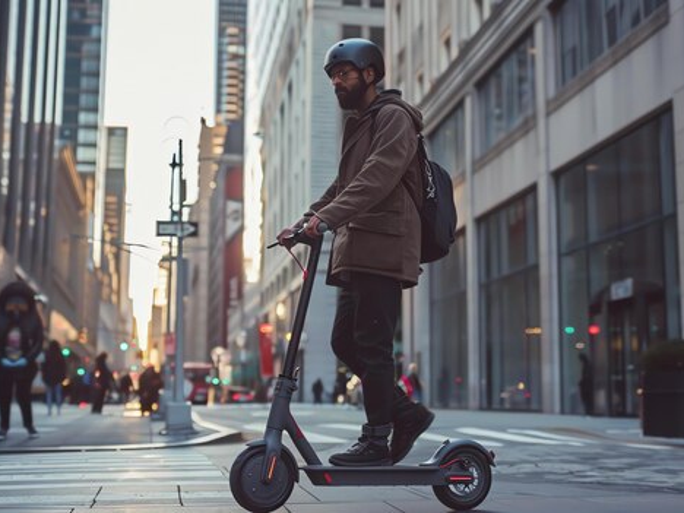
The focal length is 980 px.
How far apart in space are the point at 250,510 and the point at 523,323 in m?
24.9

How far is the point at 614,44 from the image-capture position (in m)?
22.6

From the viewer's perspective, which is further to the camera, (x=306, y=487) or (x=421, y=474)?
(x=306, y=487)

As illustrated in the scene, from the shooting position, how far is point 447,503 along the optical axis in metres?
5.01

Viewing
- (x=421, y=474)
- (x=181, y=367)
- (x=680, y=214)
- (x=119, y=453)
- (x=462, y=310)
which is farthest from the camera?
(x=462, y=310)

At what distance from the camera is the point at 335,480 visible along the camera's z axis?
182 inches

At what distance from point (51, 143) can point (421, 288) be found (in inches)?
1809

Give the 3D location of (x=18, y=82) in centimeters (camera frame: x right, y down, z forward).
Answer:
(-1813, -974, 5496)

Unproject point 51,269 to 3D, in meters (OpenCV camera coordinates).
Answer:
(-23.27, 1.06, 78.74)

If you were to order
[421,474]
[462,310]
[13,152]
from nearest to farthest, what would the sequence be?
[421,474], [462,310], [13,152]

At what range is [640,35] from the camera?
2105 cm

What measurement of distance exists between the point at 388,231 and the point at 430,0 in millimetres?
35528

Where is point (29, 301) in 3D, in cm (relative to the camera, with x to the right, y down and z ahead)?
(-395, 57, 1241)

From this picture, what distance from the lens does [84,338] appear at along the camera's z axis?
62.8 meters

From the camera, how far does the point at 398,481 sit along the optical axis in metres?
4.67

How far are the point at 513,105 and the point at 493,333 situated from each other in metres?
7.23

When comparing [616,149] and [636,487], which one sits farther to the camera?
[616,149]

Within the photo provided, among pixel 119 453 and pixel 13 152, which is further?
pixel 13 152

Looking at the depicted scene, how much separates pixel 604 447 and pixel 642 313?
34.6 feet

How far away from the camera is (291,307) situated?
208 feet

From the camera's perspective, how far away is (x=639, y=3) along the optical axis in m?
21.6

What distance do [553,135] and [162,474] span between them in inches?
807

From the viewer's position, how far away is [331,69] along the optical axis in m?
5.07
